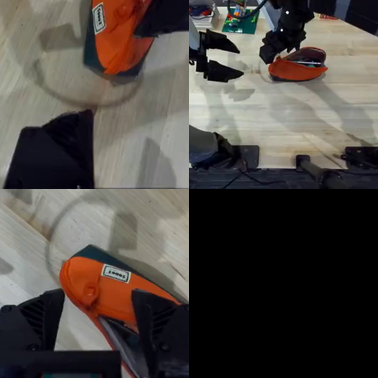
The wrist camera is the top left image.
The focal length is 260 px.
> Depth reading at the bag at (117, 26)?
About 302 mm
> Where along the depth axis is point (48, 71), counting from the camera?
About 337 mm
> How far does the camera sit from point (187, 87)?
About 371 mm
